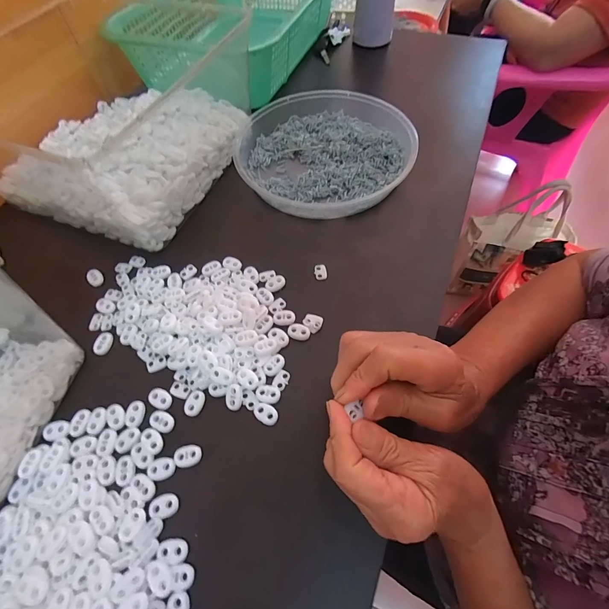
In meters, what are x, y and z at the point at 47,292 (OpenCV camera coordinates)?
(-0.407, -0.019, 0.527)

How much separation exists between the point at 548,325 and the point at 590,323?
0.029m

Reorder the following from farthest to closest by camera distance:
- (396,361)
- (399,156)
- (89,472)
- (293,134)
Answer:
1. (293,134)
2. (399,156)
3. (89,472)
4. (396,361)

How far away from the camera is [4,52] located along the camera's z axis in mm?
510

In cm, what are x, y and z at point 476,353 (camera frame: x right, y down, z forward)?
(14.4, 4.1, 27.8)

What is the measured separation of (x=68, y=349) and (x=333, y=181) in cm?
35.3

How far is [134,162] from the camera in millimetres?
414

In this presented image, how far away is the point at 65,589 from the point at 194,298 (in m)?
0.243

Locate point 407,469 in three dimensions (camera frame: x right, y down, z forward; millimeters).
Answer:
(63, 102, 204)

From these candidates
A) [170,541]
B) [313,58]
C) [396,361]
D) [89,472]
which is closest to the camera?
[396,361]

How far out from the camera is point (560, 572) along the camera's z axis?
0.207 metres

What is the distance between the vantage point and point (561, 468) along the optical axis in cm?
23.6

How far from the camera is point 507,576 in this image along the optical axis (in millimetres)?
217

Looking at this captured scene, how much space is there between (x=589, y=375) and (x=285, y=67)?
591 mm

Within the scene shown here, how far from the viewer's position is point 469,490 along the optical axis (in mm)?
208

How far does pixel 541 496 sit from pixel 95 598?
0.318m

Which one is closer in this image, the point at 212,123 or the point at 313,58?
the point at 212,123

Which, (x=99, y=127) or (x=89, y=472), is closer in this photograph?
(x=89, y=472)

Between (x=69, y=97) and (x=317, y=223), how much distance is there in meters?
0.538

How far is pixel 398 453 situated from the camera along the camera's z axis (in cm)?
21.1

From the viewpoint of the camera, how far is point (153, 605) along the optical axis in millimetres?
229

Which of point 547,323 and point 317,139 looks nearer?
point 547,323

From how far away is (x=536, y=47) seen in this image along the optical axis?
29.00 inches
